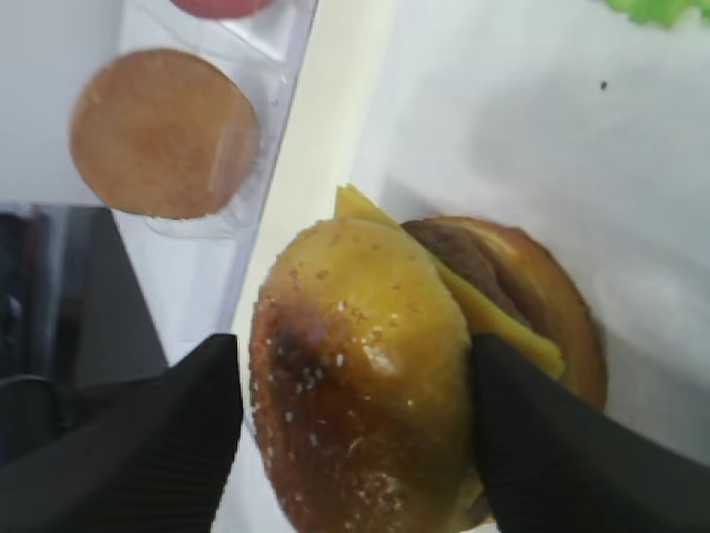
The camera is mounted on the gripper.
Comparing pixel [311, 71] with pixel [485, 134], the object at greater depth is pixel [311, 71].
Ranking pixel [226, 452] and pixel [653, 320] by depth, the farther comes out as pixel [653, 320].
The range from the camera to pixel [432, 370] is 10.5 cm.
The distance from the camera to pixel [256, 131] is 31.0 cm.
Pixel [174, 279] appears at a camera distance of 46.0 cm.
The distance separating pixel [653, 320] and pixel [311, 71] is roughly 16.8 cm.
